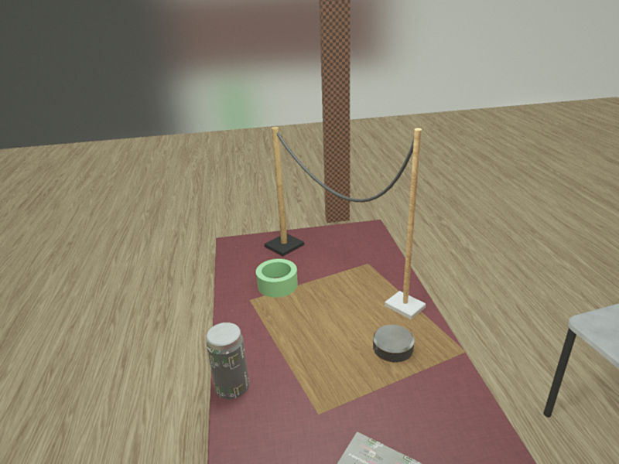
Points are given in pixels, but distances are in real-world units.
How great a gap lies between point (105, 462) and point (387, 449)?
1.345 m

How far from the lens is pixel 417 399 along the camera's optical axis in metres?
0.872

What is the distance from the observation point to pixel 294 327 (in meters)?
1.062

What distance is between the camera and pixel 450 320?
2282 mm

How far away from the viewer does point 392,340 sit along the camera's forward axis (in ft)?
3.154

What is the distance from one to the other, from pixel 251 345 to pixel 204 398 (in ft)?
3.450

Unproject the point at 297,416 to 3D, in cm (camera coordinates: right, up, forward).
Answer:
(-2.2, -33.7, 85.0)

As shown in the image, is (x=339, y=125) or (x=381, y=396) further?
(x=339, y=125)

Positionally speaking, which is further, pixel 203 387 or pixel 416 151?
pixel 203 387

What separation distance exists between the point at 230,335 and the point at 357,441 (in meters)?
0.285

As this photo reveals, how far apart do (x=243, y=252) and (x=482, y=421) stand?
0.783 m

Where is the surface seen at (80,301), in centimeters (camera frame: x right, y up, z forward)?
(-125.3, -38.2, 254.0)

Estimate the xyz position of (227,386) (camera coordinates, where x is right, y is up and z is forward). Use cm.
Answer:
(-15.3, -28.7, 86.6)

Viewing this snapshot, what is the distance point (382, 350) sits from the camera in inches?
37.28

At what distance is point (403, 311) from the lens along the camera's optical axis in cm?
107.5

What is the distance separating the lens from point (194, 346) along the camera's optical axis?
2194 millimetres

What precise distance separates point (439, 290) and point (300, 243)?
1374 mm

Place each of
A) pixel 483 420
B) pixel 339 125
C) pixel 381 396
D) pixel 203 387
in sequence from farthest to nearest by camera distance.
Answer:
pixel 339 125
pixel 203 387
pixel 381 396
pixel 483 420

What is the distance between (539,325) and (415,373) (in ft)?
5.179

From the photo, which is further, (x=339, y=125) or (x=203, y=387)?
(x=339, y=125)

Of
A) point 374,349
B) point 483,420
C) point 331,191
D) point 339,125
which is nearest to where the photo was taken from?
point 483,420

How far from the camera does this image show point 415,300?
3.630 feet

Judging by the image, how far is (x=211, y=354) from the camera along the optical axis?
32.92 inches
